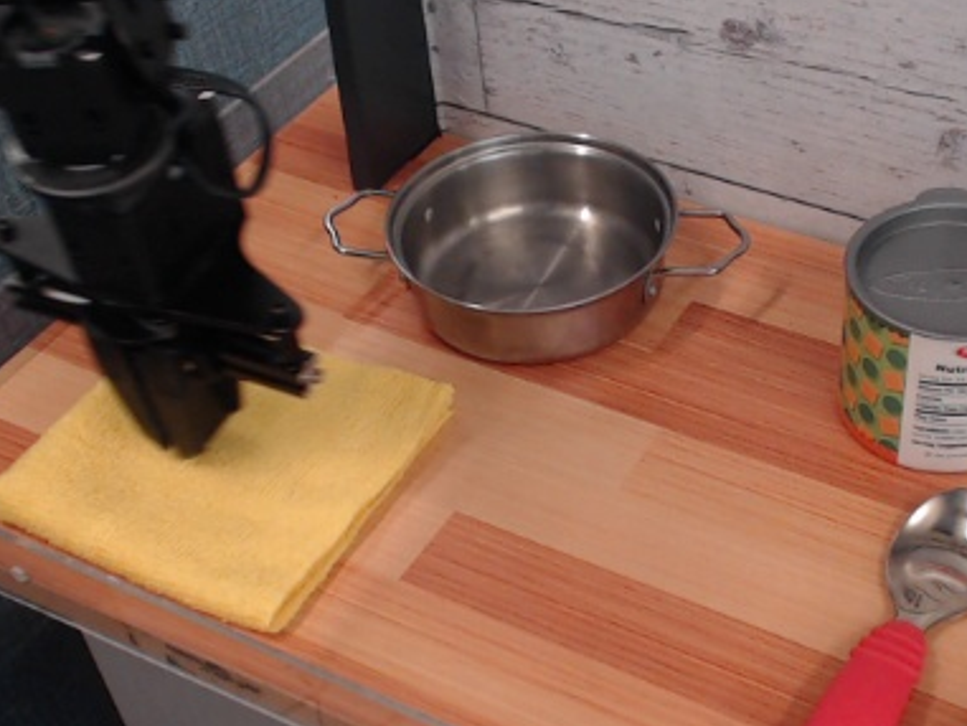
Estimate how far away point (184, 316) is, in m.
0.440
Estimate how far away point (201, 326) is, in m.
0.440
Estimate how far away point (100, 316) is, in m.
0.446
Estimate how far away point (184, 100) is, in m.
0.415
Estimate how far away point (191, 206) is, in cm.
42.8
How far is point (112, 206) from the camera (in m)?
0.401
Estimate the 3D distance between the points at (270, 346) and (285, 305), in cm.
2.0
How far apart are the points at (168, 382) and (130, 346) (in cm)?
1.5
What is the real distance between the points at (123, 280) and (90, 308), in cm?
2.9
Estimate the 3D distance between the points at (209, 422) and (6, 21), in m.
0.131
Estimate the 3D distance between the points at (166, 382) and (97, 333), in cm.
2.3
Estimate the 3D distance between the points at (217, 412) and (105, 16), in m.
0.136
